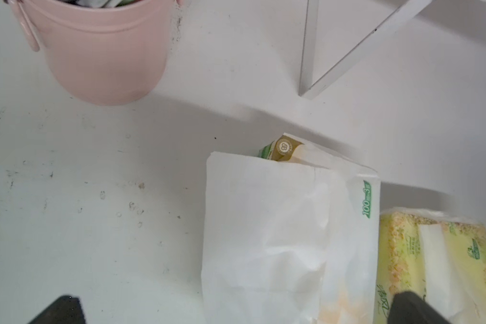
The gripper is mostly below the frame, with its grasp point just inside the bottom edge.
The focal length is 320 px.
If I wanted my jaws lined up with the pink pen cup, how far would I slide sideways? In centimetres, please.
left 7.4 centimetres

If the end effector travels 9 centimetres straight along where it's pointed, does it stop short of the pink pen cup?
yep

Am I supposed to move up or down in my camera frame to point at the pink pen cup?
up

